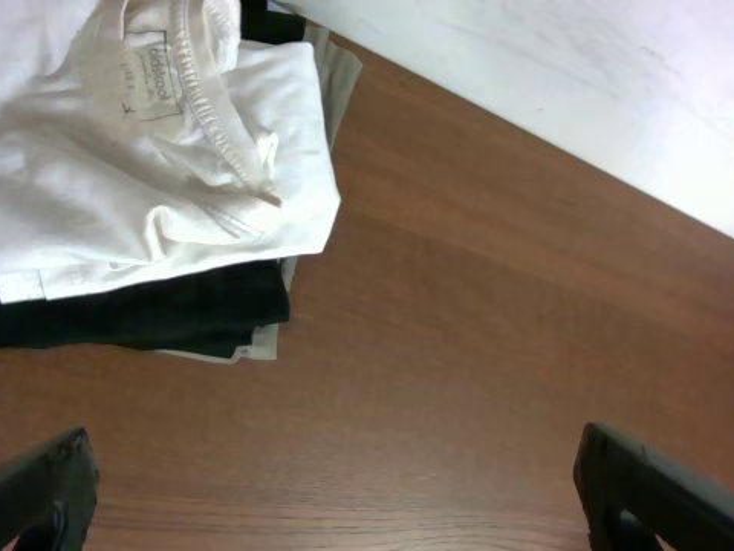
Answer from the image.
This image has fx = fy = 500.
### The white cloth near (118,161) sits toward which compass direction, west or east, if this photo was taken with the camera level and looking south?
east

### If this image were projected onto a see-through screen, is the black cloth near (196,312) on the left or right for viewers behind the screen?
right

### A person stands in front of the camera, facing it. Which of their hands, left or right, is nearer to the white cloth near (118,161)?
right

